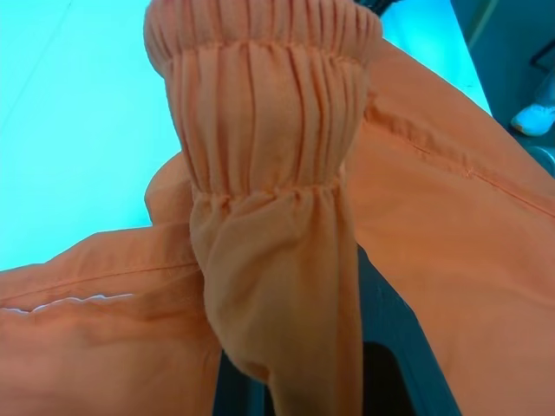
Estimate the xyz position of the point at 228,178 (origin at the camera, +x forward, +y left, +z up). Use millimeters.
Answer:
(62, 9, 6)

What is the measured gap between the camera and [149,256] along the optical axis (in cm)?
11.1

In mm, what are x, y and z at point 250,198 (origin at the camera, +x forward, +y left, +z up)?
(62, 5, 2)

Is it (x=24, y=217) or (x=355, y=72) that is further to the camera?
(x=24, y=217)

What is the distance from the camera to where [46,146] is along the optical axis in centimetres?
26.3

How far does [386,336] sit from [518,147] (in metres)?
0.123

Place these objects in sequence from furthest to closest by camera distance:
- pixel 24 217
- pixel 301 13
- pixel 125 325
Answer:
1. pixel 24 217
2. pixel 125 325
3. pixel 301 13

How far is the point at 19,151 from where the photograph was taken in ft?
0.862

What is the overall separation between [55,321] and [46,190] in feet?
0.575

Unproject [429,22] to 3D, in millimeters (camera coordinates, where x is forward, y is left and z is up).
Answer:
(315, -141, 175)

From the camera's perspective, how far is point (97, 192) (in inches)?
9.37

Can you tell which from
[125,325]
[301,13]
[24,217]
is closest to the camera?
[301,13]

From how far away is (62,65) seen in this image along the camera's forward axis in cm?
30.5

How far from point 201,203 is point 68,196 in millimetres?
220

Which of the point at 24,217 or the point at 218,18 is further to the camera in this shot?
the point at 24,217

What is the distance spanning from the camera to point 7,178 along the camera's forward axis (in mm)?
251

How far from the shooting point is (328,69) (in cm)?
6.1

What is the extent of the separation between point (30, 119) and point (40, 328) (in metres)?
0.242

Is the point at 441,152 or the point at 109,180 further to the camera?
the point at 109,180

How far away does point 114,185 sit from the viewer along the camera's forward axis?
0.239 m

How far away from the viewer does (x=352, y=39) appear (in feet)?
0.205

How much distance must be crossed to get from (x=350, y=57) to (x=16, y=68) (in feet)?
1.182

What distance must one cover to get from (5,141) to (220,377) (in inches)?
11.96
